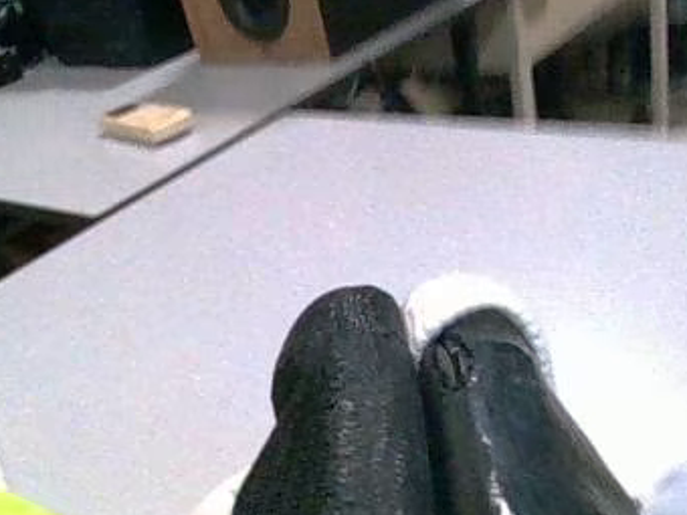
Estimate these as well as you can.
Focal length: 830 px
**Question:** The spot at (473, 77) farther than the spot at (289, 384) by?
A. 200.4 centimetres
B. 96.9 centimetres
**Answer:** B

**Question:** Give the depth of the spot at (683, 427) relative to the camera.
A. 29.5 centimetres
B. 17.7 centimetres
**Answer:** A

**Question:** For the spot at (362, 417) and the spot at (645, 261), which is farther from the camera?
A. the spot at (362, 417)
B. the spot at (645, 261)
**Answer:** B

